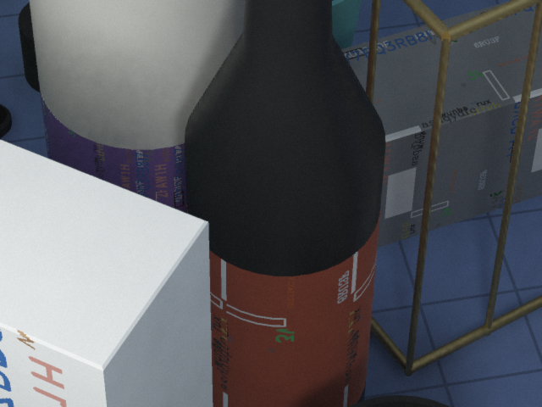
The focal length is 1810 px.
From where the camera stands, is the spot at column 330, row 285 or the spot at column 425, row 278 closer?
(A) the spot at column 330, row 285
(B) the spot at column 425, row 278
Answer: A
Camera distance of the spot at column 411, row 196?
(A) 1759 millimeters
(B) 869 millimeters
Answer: B
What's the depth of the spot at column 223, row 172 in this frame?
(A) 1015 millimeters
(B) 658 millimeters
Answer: B
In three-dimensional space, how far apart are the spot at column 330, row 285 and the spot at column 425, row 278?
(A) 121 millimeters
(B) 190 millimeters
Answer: B
